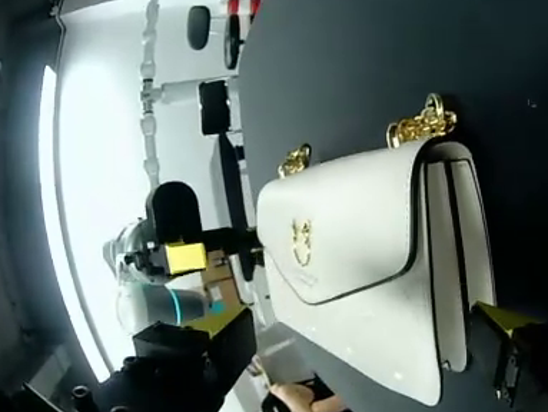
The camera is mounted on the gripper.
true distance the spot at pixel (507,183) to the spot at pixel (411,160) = 5 cm
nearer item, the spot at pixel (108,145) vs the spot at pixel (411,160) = the spot at pixel (411,160)
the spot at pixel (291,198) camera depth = 21 cm
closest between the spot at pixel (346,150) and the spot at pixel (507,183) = the spot at pixel (507,183)
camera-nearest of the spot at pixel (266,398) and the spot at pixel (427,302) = the spot at pixel (427,302)
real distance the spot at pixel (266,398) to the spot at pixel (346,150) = 280 cm
